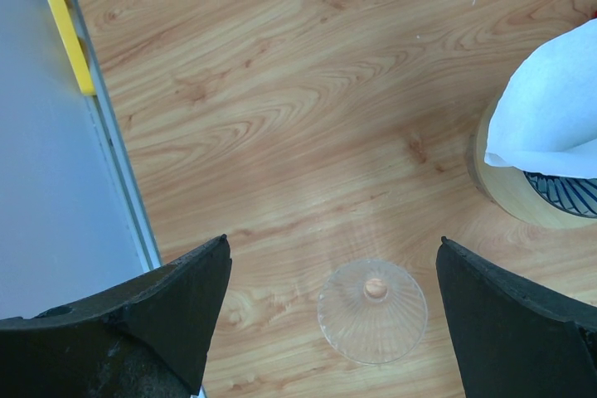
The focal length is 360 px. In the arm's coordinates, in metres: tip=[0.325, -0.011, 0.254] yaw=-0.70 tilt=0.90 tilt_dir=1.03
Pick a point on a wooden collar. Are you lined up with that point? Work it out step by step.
Wooden collar: at (508, 195)
Spot straight below the gripper: (374, 217)
Gap right in the picture: about 0.106 m
Gap up in the picture: about 0.024 m
Picture right, in the arm's axes = (cos(yaw), sin(yaw)) = (cos(-0.70), sin(-0.70)) = (0.765, -0.644)
Picture up, in the arm's axes = (-sin(yaw), cos(yaw)) = (0.644, 0.765)
Move = gap right * picture right + gap up * picture up = 0.106 * (0.765, -0.644) + 0.024 * (0.644, 0.765) = (0.097, -0.050) m
Target = tip + move = (0.325, -0.011) + (0.097, -0.050) = (0.422, -0.061) m
Distance to move = sqrt(0.097^2 + (-0.050)^2) = 0.109 m
Lined up (within 0.02 m)? 0.109 >= 0.02, so no
